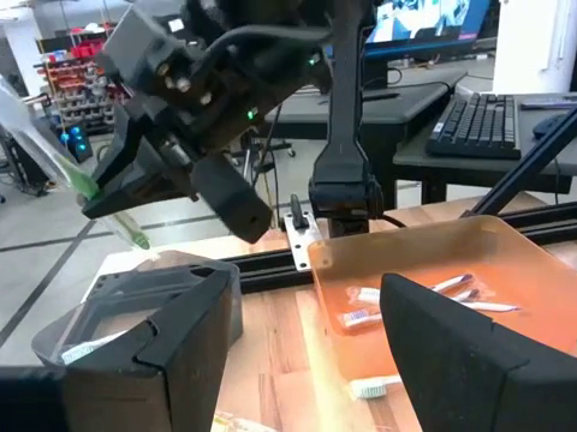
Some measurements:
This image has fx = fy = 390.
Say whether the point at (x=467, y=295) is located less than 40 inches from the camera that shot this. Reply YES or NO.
YES
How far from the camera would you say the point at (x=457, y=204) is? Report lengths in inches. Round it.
approx. 28 inches
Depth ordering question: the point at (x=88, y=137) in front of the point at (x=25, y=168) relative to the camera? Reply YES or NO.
NO
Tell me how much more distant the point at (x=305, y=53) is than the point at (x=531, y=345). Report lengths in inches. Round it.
approx. 8 inches
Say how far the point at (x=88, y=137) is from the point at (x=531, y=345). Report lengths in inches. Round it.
approx. 204 inches
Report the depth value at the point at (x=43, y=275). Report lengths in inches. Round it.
approx. 92 inches
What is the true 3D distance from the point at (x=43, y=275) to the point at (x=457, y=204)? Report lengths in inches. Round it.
approx. 98 inches
